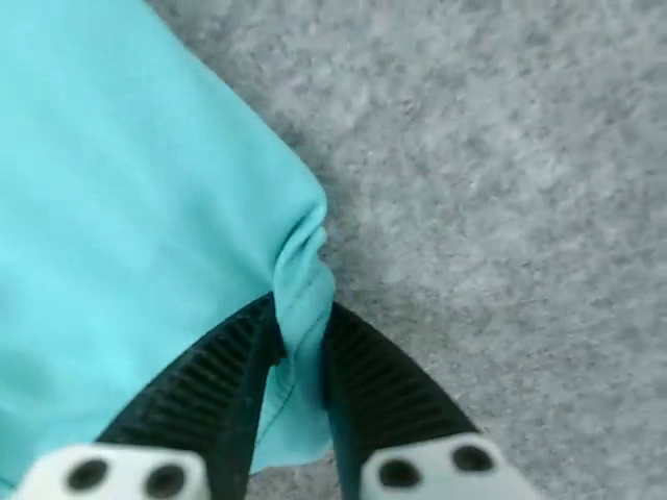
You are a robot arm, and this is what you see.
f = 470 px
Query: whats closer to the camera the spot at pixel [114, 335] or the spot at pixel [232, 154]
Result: Between the spot at pixel [114, 335] and the spot at pixel [232, 154], the one that comes first in depth is the spot at pixel [232, 154].
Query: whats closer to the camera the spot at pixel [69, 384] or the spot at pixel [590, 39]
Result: Between the spot at pixel [69, 384] and the spot at pixel [590, 39], the one that comes first in depth is the spot at pixel [590, 39].
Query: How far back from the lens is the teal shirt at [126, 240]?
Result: The teal shirt at [126, 240] has a depth from the camera of 0.115 m.
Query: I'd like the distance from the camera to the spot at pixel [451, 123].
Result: Seen from the camera, the spot at pixel [451, 123] lies at a depth of 0.104 m.
